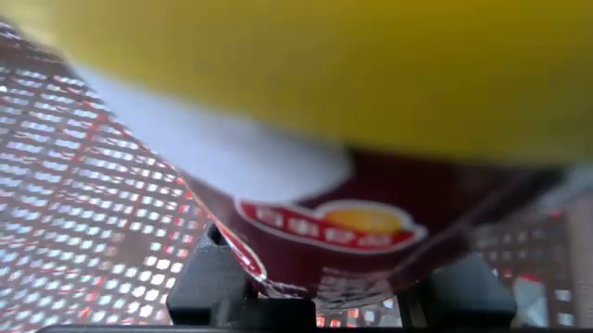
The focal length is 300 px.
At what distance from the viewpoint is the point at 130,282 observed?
0.227 metres

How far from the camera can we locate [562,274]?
0.502 ft

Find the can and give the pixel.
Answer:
(343, 231)

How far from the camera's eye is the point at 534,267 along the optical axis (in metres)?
0.166

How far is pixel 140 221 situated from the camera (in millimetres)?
241

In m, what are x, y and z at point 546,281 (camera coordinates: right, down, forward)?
(0.132, 0.059, 0.158)

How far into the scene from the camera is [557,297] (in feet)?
0.496

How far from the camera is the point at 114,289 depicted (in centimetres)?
22.5

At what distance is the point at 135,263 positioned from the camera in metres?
0.231

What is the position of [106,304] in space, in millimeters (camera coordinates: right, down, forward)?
(-140, 99, 221)

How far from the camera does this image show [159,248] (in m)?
0.235
